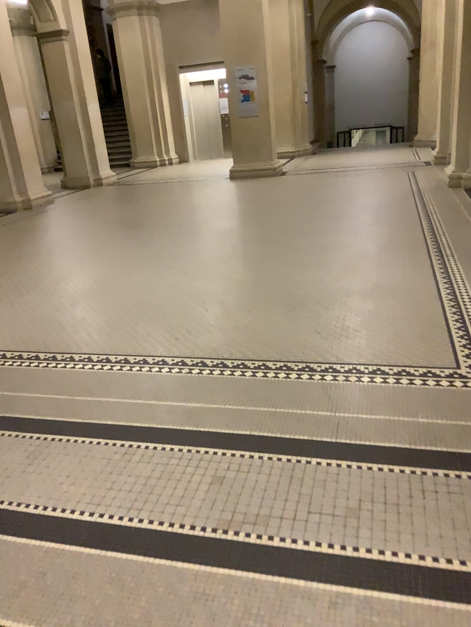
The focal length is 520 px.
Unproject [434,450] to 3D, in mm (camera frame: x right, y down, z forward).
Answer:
(809, 584, 2109)

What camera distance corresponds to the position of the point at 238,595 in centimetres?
157

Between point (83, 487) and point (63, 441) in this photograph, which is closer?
point (83, 487)

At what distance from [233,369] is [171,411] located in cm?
49

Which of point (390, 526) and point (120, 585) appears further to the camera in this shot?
point (390, 526)

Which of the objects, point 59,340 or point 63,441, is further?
point 59,340

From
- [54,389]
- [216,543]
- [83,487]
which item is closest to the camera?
[216,543]

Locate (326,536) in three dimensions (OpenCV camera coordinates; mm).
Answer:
(310, 776, 1755)

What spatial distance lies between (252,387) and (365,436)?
0.70 metres

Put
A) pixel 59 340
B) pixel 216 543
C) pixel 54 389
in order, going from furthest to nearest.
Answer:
pixel 59 340, pixel 54 389, pixel 216 543

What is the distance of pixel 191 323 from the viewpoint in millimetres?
3625

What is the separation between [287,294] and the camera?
399 cm

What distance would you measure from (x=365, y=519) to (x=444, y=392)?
94 centimetres

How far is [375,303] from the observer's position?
3635 mm

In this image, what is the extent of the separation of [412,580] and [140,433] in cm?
133

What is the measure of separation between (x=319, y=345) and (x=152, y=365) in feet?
3.28

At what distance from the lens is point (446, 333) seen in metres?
3.09

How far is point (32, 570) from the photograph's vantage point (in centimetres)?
173

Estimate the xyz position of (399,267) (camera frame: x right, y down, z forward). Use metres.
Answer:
(1.38, -0.33, 4.33)

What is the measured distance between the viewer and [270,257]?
16.3 feet

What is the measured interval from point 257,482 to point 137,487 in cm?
48

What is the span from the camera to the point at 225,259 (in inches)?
197

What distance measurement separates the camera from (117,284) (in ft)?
15.0
